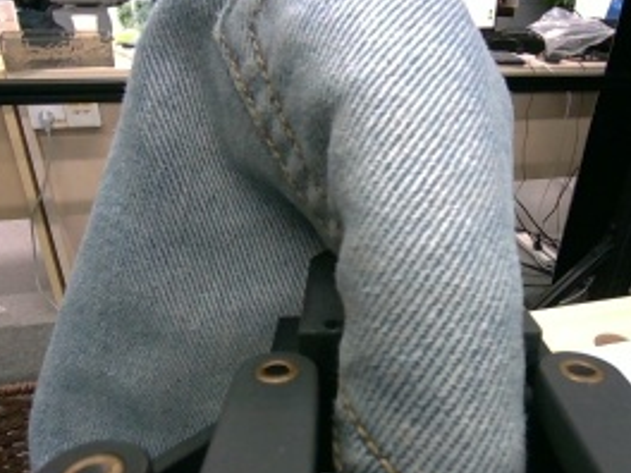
Which is further off, pixel (515,89) or pixel (448,309)?
(1) pixel (515,89)
(2) pixel (448,309)
1
Need depth of pixel (254,240) from the camera.
(1) 0.103 m
(2) 0.159 m
(3) 0.066 m
(4) 0.246 m
1
Check whether pixel (498,197) lies at a greater depth than pixel (225,366).
(1) No
(2) Yes
1
What's the distance from my viewpoint to pixel (560,285)?
(1) 3.231 m
(2) 1.524 m
(3) 4.705 m
(4) 2.219 m
2
Distance of pixel (72,192) from camera < 0.8 m?
(1) No
(2) Yes
1
Report the point-to-point distance between pixel (448,309) and pixel (515,89).
(1) 3.007 m
(2) 1.988 m
(3) 1.314 m
(4) 4.548 m
3
Please determine how far apart pixel (560,285) and pixel (72,192) are.
(1) 2.419 m
(2) 6.513 m
(3) 3.969 m
(4) 1.474 m
4
